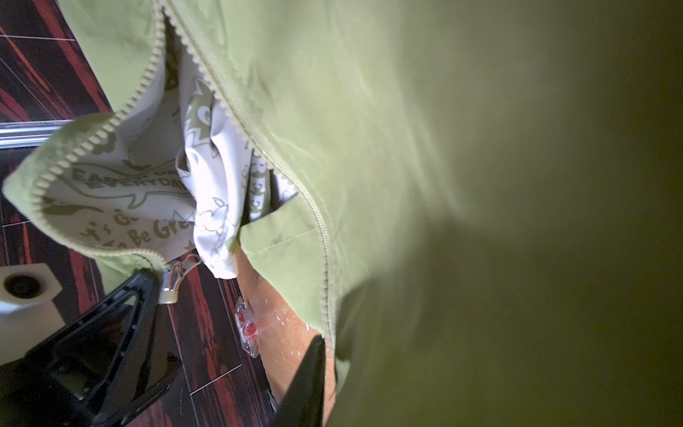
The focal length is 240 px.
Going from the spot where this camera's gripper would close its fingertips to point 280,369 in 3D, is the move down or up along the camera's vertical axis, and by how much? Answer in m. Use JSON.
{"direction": "down", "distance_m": 0.166}

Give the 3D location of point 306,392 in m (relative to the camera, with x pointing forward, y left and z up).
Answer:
(0.066, 0.012, -0.047)

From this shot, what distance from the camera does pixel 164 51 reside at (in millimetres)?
116

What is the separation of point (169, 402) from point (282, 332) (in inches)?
18.76

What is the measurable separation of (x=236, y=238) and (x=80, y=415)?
0.136m

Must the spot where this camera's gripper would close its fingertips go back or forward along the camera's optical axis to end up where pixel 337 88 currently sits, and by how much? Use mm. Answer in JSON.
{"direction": "back", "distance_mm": 32}

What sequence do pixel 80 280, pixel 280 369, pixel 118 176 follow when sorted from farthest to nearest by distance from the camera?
pixel 80 280 > pixel 280 369 > pixel 118 176

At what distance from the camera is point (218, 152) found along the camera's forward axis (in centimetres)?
13.6

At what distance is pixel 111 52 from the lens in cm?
15.7

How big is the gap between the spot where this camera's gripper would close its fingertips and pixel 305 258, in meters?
0.043

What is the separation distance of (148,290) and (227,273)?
6.3 cm

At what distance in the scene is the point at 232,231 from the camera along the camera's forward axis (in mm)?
141

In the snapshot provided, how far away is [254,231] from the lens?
140 millimetres

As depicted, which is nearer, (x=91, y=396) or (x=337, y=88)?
(x=337, y=88)

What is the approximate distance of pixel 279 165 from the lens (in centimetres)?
9.5

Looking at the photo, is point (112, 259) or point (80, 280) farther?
point (80, 280)

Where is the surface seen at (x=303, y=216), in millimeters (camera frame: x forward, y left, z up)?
(116, 21, -2)

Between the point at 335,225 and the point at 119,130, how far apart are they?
134 millimetres

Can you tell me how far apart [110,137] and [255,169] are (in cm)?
7.7

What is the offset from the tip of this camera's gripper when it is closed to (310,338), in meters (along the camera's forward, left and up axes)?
(0.091, 0.028, -0.042)

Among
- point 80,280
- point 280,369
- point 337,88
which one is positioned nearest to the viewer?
point 337,88

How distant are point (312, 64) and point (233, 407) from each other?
73.1 cm

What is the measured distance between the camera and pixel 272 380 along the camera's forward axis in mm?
468

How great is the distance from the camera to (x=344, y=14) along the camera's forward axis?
5.1 cm

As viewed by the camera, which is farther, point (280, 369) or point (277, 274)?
point (280, 369)

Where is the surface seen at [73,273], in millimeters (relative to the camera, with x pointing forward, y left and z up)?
(520, 600, -128)

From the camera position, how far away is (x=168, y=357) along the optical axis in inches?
7.78
